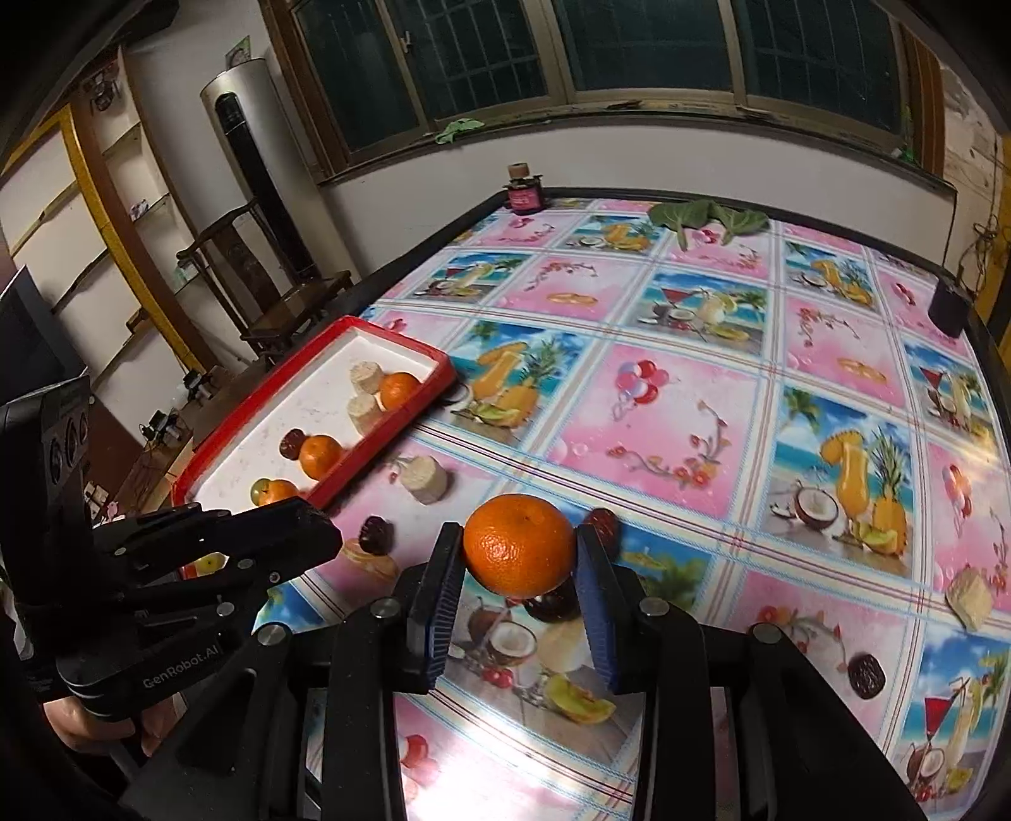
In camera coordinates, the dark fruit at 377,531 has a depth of 23.7 cm.
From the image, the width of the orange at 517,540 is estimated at 3.3 cm.
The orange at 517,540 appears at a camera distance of 10.7 cm.
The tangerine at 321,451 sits 27.0 cm from the camera.
